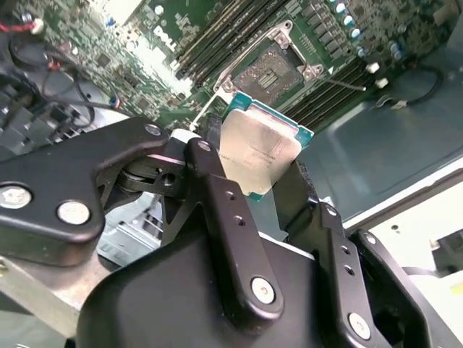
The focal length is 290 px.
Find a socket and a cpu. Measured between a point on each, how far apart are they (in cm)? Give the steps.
Socket: at (274, 72), depth: about 30.2 cm
Cpu: at (259, 154), depth: about 14.7 cm
Difference across the image: about 10.1 cm
Depth difference = 30.2 - 14.7 = 15.5 cm
Total distance = sqrt(difference across the image^2 + depth difference^2) = sqrt(10.1^2 + 15.5^2) = 18.5 cm
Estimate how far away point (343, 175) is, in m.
0.273
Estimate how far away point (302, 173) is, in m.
0.142
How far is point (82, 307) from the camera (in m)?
0.054
